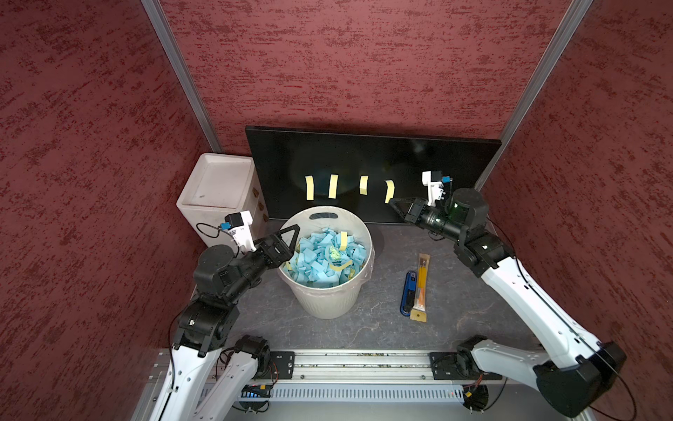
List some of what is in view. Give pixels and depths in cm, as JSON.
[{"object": "blue utility knife", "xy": [407, 298], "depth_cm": 85.9}, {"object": "white perforated cable duct", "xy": [274, 392], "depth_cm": 71.6}, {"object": "white styrofoam box", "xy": [220, 186], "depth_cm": 89.1}, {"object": "blue paper scraps pile", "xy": [329, 258], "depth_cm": 74.0}, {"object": "orange handled scraper", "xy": [419, 313], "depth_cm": 84.5}, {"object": "aluminium mounting rail", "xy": [313, 367], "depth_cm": 76.6}]
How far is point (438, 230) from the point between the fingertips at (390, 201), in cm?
14.9
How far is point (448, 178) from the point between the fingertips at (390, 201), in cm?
15.3
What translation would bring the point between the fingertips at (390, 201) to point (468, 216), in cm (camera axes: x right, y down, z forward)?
12.8, 3.7, -16.3
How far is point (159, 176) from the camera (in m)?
0.764
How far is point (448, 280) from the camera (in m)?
0.932
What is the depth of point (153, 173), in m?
0.742
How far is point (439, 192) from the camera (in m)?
0.621
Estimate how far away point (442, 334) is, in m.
0.816
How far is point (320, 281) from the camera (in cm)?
71.3
